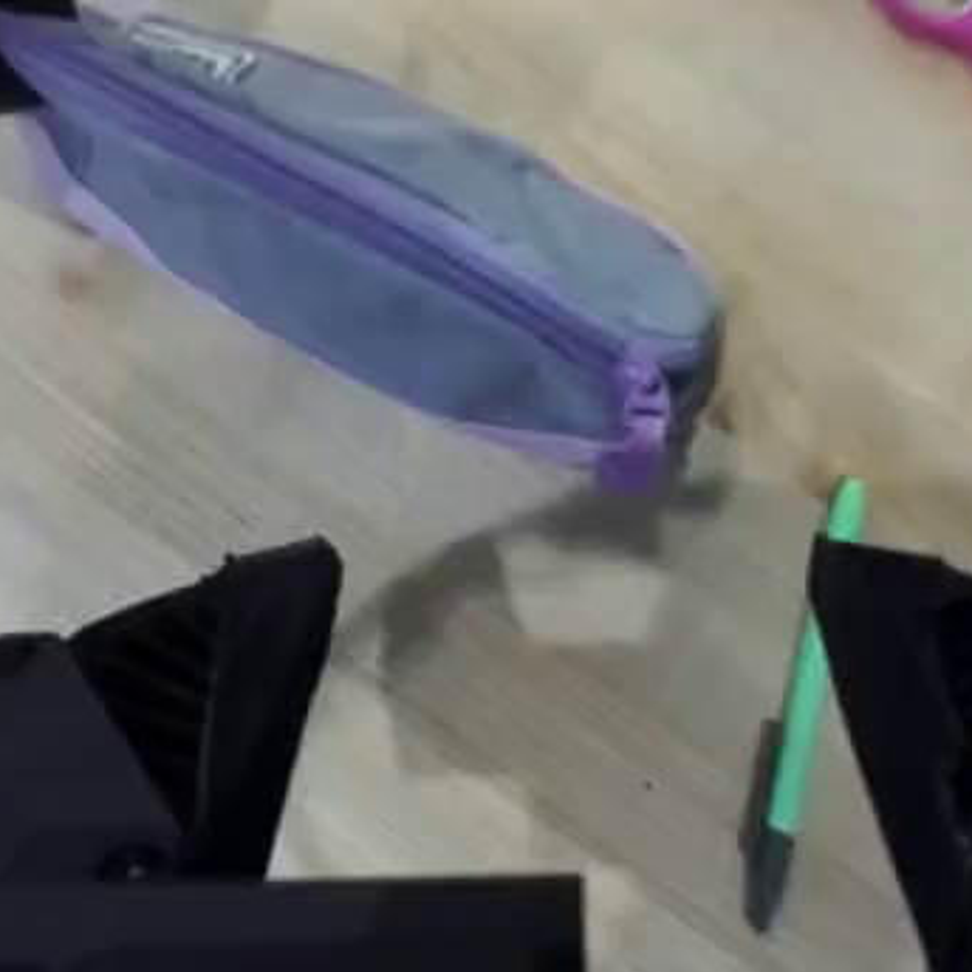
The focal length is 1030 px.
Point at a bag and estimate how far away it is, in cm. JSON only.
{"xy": [371, 224], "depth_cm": 23.8}
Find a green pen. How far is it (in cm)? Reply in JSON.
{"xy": [786, 738], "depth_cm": 32.7}
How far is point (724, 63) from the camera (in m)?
0.339
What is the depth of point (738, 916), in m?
0.333
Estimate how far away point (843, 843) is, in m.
0.333
